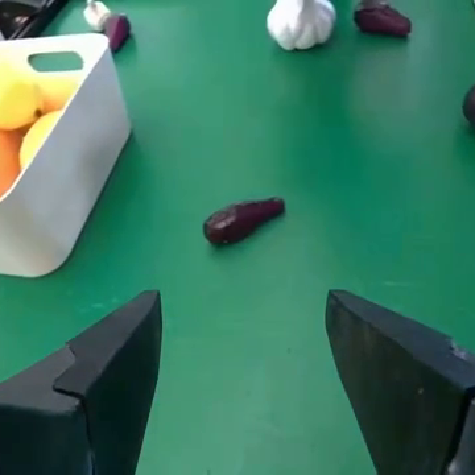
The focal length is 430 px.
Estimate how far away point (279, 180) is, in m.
0.320
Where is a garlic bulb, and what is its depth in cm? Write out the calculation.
Pixel: (305, 27)
Edge pixels: (267, 25), (333, 25)
Apparent size = 333 - 267 = 66 px
Actual size: about 6.2 cm
Distance = focal length * actual size / apparent size = 430 * 6.2 / 66 = 40.4 cm
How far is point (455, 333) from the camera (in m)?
0.227
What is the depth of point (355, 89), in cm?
36.6
